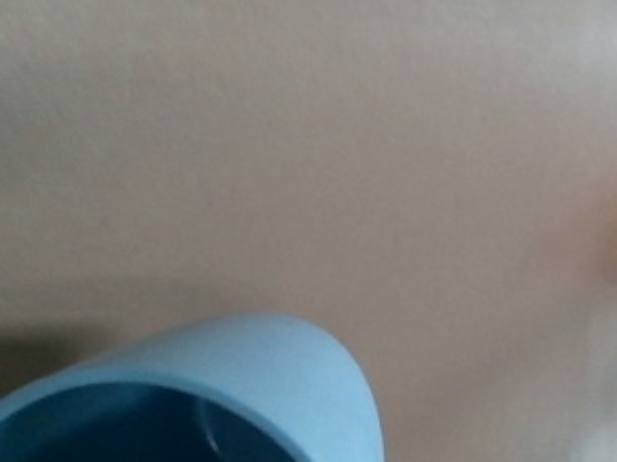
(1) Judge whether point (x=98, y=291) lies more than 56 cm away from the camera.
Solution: no
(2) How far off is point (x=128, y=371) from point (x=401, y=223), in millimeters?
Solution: 255 mm
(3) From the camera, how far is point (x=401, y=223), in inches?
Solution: 14.7 in
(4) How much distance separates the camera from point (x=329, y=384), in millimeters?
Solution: 162 mm
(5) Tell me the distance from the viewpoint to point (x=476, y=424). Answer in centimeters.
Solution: 45.8 cm
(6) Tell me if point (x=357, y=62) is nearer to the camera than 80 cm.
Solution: yes
